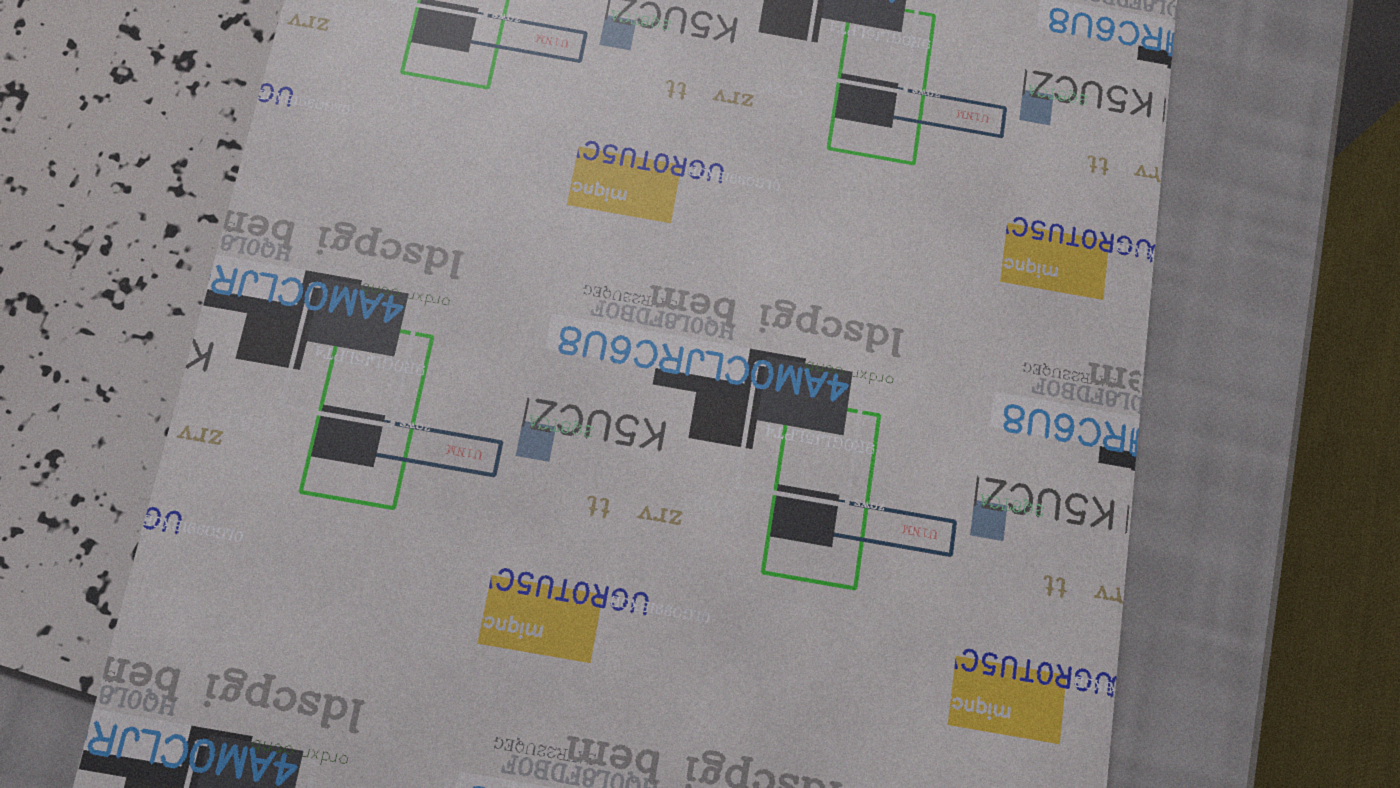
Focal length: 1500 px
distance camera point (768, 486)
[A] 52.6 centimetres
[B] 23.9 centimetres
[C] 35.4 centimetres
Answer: B
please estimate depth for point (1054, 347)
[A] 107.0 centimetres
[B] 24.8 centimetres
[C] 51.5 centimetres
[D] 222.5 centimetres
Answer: B
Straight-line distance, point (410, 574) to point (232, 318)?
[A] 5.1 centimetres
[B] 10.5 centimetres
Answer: A
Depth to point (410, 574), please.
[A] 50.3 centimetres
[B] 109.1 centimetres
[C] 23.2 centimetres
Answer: C
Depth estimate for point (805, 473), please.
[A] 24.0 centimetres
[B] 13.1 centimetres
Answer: A
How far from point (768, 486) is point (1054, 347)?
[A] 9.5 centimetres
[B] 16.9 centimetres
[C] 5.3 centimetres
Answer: C
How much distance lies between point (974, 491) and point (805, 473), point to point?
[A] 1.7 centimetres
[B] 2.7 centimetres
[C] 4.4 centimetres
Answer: B
